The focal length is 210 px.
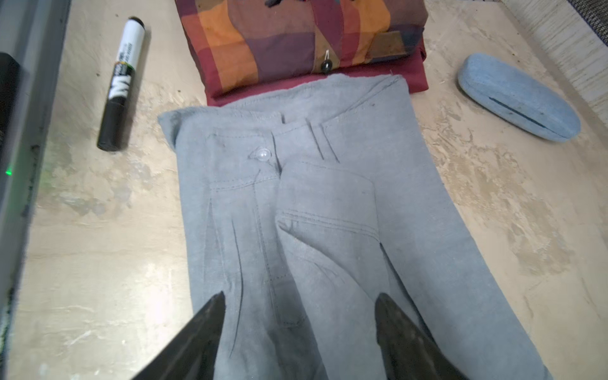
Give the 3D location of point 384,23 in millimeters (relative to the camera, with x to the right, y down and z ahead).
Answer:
(85, -155, 215)

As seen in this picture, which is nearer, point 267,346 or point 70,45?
point 267,346

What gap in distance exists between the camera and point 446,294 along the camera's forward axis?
18.3cm

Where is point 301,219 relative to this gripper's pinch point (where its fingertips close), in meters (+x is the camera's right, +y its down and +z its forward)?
(0.001, -0.030, 0.053)

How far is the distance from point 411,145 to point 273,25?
17.6 centimetres

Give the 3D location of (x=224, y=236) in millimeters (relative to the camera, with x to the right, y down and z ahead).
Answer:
(-53, 32, 150)

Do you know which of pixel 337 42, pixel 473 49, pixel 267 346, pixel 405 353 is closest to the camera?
pixel 405 353

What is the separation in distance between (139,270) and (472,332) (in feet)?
0.861

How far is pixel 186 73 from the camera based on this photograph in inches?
8.90

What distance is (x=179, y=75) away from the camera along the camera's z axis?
0.224 m

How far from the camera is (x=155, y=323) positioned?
0.147 m

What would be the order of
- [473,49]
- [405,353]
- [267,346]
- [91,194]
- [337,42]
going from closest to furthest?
[405,353] < [267,346] < [91,194] < [337,42] < [473,49]

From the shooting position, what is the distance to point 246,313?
14.4cm

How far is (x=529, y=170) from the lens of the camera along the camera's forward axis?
264 mm

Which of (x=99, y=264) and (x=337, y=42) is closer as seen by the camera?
(x=99, y=264)

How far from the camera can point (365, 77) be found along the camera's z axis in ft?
0.792

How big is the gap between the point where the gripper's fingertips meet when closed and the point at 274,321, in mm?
66

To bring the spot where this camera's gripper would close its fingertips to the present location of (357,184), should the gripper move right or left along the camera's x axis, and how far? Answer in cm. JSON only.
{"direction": "right", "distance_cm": 5.0}

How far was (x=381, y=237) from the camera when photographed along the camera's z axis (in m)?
0.198

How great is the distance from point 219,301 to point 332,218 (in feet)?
0.301

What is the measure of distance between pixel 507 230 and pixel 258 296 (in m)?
0.263

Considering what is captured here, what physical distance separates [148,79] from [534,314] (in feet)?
1.406

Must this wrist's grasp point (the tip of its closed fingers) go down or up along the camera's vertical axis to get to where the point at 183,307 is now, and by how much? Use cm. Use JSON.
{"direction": "down", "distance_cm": 2.9}

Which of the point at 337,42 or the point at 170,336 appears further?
the point at 337,42

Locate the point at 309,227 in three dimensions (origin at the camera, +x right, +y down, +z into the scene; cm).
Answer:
(0.6, 2.5, 14.6)

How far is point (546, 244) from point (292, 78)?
318 mm

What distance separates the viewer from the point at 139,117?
19.9 centimetres
